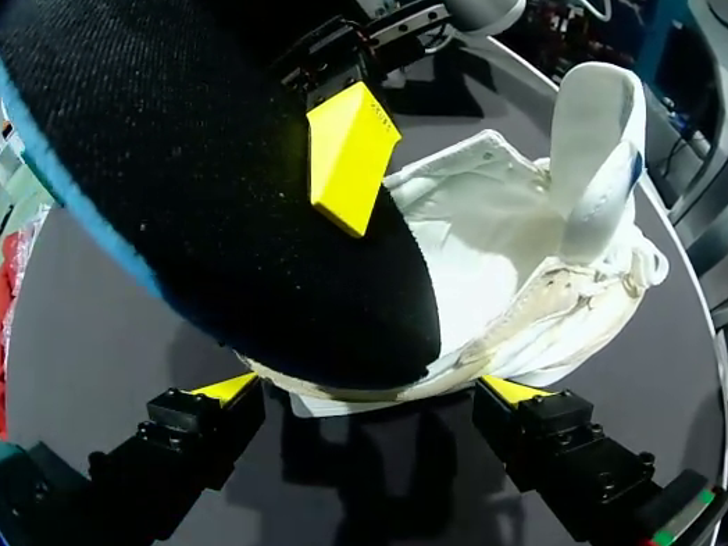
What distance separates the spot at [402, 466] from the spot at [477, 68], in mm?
558
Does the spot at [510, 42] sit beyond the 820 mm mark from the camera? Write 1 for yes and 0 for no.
1
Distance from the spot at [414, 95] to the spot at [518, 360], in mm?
348
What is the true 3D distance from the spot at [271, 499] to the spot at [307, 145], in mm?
191
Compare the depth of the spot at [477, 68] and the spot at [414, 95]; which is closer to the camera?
spot at [414, 95]
